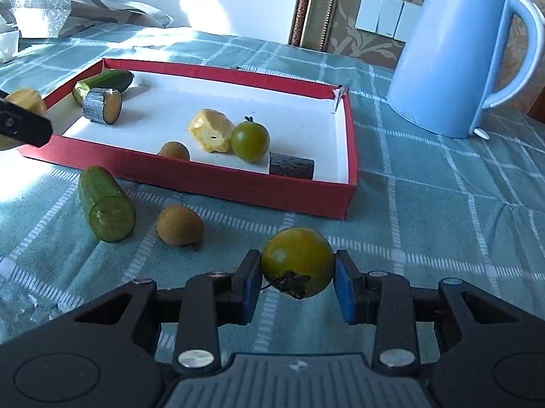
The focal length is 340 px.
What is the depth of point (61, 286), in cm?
17.1
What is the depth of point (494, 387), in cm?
4.3
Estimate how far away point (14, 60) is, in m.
0.42
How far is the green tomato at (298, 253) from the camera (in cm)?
13.7
